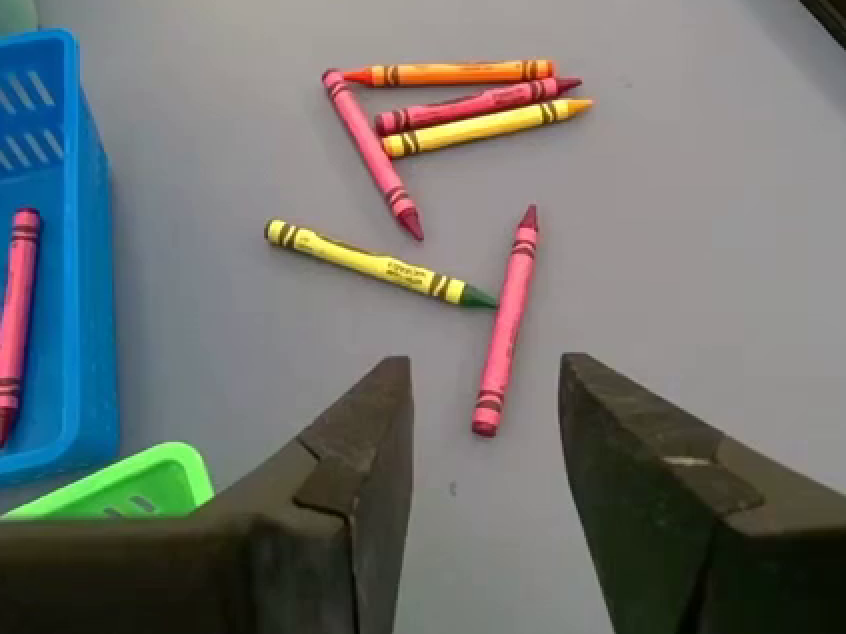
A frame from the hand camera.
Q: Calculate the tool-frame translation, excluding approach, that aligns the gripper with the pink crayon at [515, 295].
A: You'd move 23 millimetres to the right and 29 millimetres down.
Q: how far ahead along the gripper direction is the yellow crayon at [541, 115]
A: 183 millimetres ahead.
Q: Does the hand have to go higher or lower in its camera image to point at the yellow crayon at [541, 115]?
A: Direction: up.
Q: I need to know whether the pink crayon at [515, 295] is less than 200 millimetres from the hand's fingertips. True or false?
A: True
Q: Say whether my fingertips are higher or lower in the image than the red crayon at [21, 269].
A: The fingertips are lower in the image.
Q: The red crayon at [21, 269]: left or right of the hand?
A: Left, that's it.
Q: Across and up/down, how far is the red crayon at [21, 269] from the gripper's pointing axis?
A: The alignment correction needed for the red crayon at [21, 269] in the end effector's frame is 157 millimetres to the left and 21 millimetres down.
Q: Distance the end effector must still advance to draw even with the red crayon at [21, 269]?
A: Approximately 126 millimetres.
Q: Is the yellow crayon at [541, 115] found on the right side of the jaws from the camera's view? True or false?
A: True
